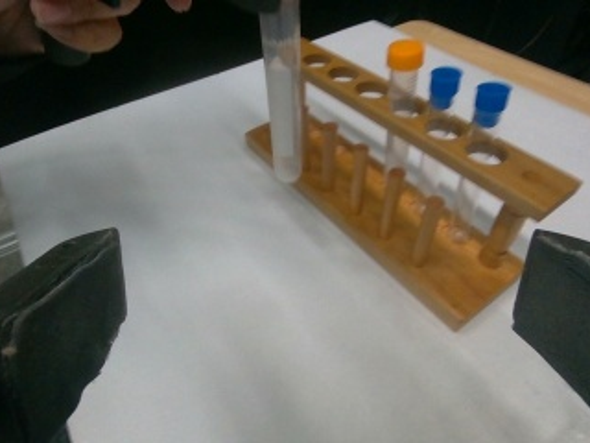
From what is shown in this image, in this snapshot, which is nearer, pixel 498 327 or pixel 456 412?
pixel 456 412

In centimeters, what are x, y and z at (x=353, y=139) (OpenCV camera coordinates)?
(5.4, -7.8, 38.2)

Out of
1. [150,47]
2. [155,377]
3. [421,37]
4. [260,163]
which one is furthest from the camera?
[150,47]

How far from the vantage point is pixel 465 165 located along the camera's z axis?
0.23m

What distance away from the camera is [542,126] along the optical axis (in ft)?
1.28

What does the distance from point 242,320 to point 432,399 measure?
0.12 metres

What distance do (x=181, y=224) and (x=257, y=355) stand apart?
0.13 meters

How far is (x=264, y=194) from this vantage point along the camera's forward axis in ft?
1.10

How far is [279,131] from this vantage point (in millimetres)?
203

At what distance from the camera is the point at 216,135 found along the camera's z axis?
39.4 cm

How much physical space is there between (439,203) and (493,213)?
0.388 feet

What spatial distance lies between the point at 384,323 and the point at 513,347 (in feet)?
0.25

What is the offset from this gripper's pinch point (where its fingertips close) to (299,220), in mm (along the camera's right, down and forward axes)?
(-1, -7, 202)

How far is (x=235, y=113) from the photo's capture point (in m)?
0.42

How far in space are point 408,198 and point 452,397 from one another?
0.14 meters

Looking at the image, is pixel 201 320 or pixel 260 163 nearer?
pixel 201 320

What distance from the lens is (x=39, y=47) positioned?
21.6cm

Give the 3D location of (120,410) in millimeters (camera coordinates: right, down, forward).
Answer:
(-97, 105, 218)

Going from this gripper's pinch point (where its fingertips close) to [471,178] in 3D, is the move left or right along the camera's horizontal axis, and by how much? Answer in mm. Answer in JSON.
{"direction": "right", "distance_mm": 93}

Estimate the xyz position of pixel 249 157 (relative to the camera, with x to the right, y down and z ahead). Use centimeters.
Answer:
(-4.2, -5.9, 36.9)

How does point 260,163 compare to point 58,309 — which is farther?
point 260,163

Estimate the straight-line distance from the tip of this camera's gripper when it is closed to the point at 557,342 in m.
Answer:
0.06

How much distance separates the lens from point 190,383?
229 millimetres

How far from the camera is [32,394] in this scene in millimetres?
56

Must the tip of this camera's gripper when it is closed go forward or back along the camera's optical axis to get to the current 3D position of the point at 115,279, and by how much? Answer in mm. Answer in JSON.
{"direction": "back", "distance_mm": 32}

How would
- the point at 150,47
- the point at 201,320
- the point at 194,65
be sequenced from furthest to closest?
the point at 194,65
the point at 150,47
the point at 201,320

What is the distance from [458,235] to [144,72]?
1038mm
